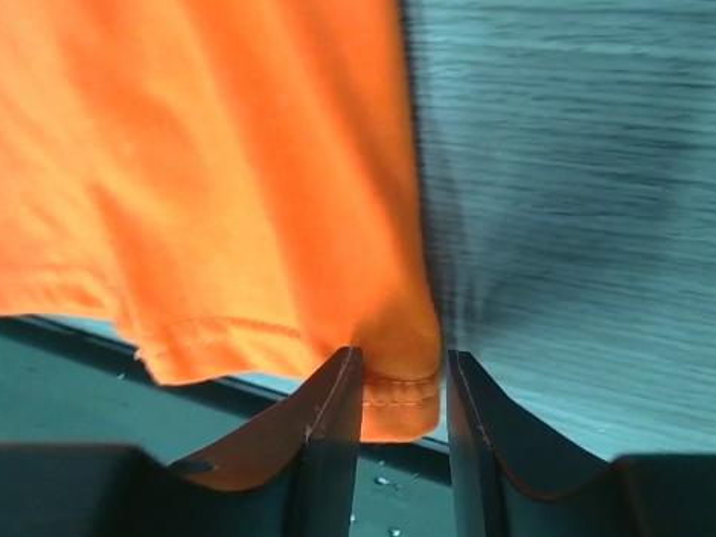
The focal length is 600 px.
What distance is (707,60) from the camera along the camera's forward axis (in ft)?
0.315

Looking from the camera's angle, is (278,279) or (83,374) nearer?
(278,279)

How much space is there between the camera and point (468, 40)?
0.377 feet

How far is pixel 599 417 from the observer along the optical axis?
14.4 centimetres

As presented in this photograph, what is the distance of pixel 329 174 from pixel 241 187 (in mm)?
29

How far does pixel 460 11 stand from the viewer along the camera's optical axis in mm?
113

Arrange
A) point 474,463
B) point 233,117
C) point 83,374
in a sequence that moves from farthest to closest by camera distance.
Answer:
1. point 83,374
2. point 233,117
3. point 474,463

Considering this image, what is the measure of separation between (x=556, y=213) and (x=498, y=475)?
2.78 inches

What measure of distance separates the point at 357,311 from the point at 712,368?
82 millimetres

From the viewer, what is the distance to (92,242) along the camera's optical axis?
0.650ft

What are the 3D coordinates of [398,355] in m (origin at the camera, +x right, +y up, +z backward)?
(0.010, -0.021, -0.147)

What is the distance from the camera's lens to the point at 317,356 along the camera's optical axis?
0.516 ft

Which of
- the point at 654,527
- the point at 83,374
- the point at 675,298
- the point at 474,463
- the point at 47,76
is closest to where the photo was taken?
the point at 654,527

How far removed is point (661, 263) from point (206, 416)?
18.1 centimetres

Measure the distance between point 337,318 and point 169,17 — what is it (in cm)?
8.0

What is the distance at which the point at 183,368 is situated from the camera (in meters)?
0.191

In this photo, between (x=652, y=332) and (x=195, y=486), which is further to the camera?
(x=652, y=332)

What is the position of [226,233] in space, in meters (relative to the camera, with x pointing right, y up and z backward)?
(-0.035, 0.009, -0.165)

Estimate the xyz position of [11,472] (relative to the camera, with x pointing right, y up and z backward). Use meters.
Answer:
(-0.020, -0.012, -0.036)

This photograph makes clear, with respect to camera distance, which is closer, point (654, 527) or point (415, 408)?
point (654, 527)

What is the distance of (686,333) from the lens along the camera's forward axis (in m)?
0.121

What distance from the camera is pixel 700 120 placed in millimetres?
101
